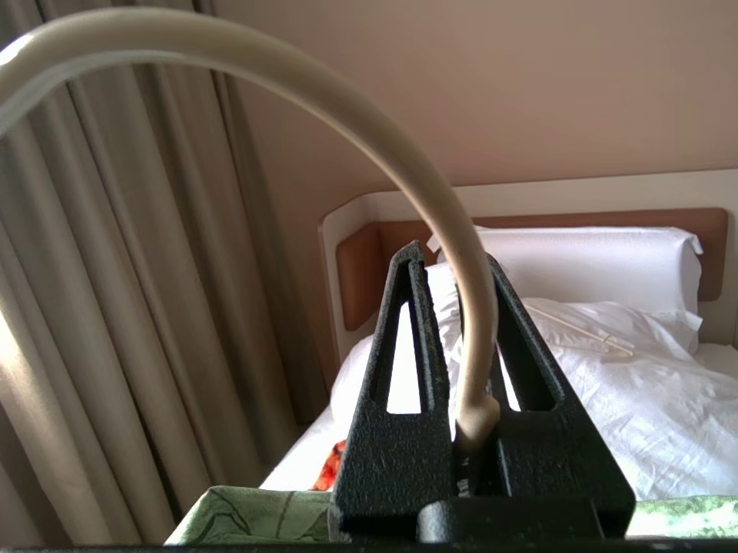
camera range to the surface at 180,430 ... 1.686 metres
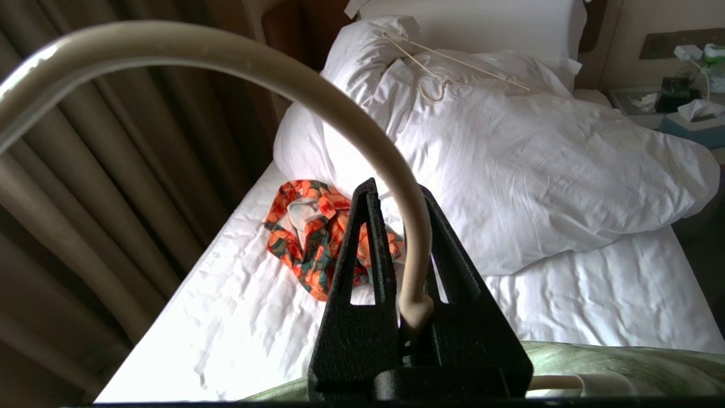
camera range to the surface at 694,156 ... 0.819 metres
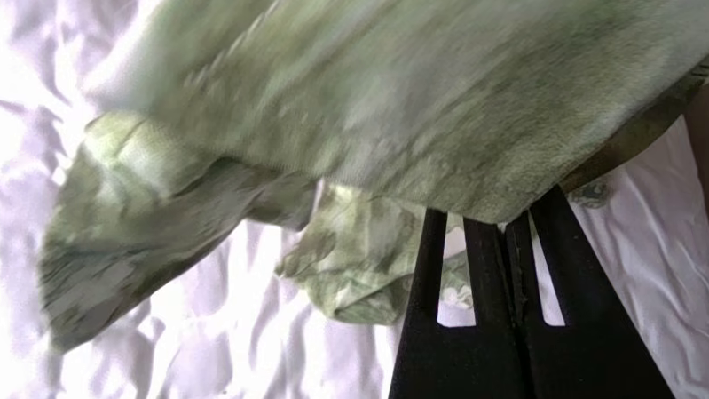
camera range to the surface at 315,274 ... 0.508 metres
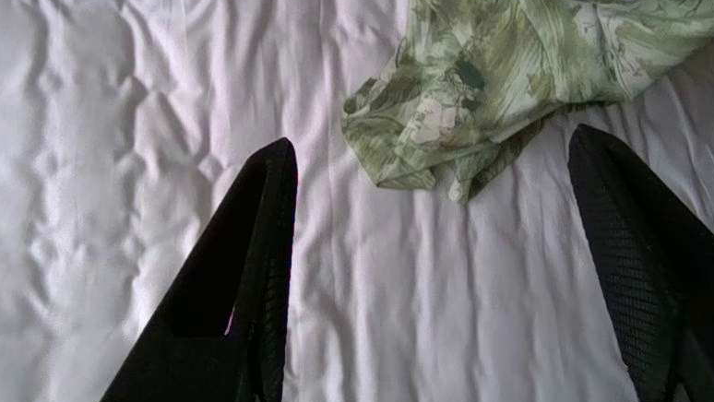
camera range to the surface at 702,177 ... 0.707 metres
